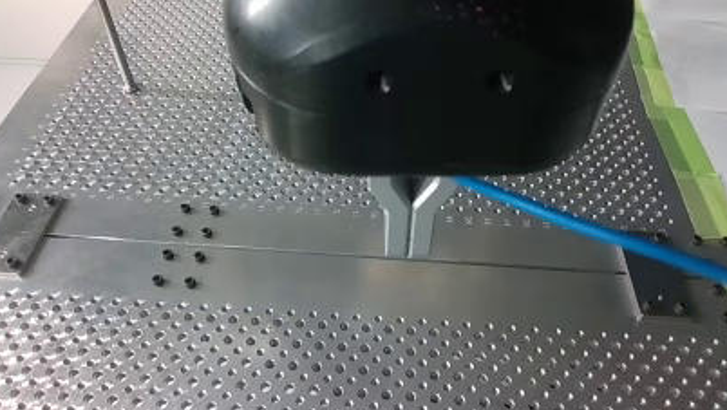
Question: Distance of the spot at pixel x=194, y=233 from the lens (cm)? Roughly is fine.
Answer: 56

Question: Say the depth of the spot at pixel x=245, y=134. I need it in cm. Roughly is fine.
Answer: 66

Question: Work out how far the spot at pixel x=396, y=358 is from the camera's viewpoint. I need it in cm. Roughly is fine.
Answer: 47

Question: depth from camera for the spot at pixel x=572, y=387
I need it in cm. Roughly is fine.
Answer: 46

Question: How far is the spot at pixel x=572, y=387 from the spot at pixel x=75, y=199 (cm)? Roughly is fine.
Answer: 52

